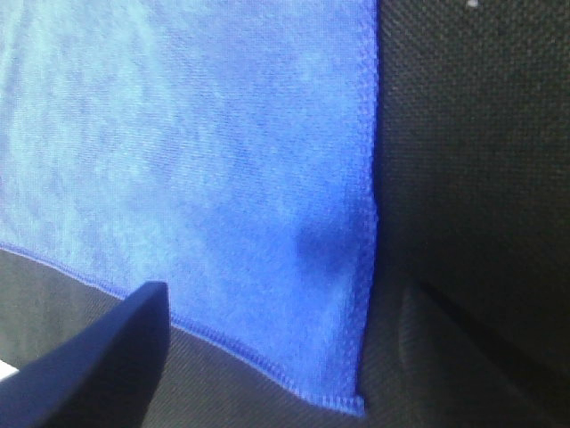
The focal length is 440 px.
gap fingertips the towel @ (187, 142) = 9 cm
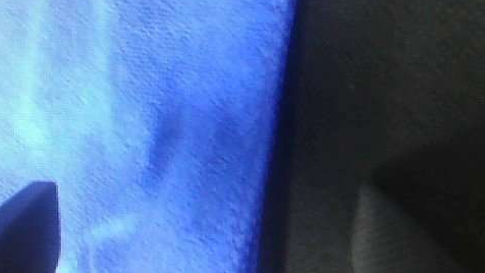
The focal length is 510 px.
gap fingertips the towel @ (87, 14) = 8 cm
